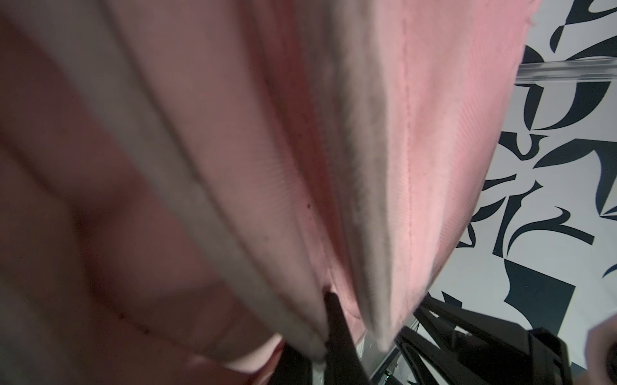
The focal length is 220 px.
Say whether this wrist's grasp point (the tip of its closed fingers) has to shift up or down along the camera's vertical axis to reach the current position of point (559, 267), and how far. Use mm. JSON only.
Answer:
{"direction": "down", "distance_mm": 140}

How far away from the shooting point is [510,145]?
60.6 cm

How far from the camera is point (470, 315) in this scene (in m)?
0.157

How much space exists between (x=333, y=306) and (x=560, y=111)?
31.66 inches

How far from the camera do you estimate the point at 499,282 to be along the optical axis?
0.607 metres

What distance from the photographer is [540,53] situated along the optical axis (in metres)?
0.520

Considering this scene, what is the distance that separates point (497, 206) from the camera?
2.027 ft

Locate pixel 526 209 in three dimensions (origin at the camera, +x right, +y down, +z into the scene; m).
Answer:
(0.568, 0.061, 0.579)

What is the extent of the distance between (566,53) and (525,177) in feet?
0.925

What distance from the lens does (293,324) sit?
68 mm

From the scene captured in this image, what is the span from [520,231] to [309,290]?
76.1 cm

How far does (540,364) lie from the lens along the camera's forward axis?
0.126 metres

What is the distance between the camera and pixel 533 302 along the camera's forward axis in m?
0.562

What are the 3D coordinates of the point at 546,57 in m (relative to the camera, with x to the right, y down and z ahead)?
(0.569, -0.294, 0.527)

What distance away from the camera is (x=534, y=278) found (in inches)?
22.15

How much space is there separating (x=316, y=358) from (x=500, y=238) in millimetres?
763

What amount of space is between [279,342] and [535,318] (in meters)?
0.804

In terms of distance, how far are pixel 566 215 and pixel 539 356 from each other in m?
0.631

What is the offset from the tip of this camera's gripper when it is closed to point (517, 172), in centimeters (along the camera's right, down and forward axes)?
(56.0, -8.4, 50.0)

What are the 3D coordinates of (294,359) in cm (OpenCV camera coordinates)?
(-0.6, 4.6, 6.1)
